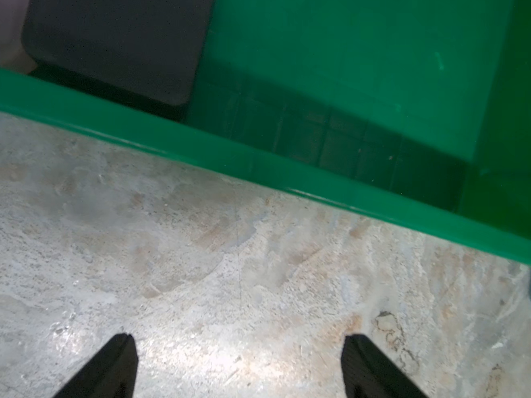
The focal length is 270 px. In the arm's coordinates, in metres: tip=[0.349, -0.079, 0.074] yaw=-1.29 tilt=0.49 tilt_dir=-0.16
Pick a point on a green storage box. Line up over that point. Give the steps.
Green storage box: at (414, 85)
Spot straight below the gripper: (216, 281)
Error right in the image ≈ 0.128 m
Error up in the image ≈ 0.112 m
Image right, in the arm's axes = (cos(yaw), sin(yaw)) = (cos(-1.29), sin(-1.29)) = (0.277, -0.961)
Image up, in the arm's axes = (-sin(yaw), cos(yaw)) = (0.961, 0.277)
Move = error right * image right + error up * image up = 0.128 * (0.277, -0.961) + 0.112 * (0.961, 0.277) = (0.143, -0.092) m
Target = tip + move = (0.349, -0.079) + (0.143, -0.092) = (0.492, -0.171) m
Length of the move = sqrt(0.143^2 + (-0.092)^2) = 0.170 m
Lined up before moving (within 0.02 m)? 0.170 >= 0.02, so no
